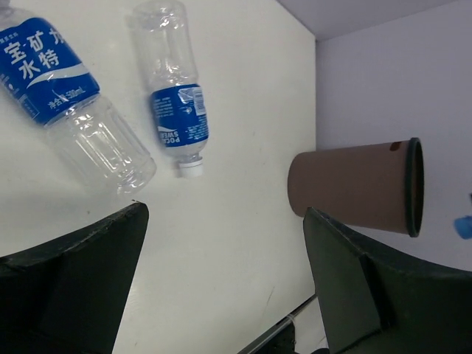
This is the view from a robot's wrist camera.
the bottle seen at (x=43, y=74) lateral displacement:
Left by 14.6 centimetres
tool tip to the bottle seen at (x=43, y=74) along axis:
12.3 centimetres
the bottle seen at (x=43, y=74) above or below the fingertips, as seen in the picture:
Above
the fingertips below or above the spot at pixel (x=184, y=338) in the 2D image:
Above
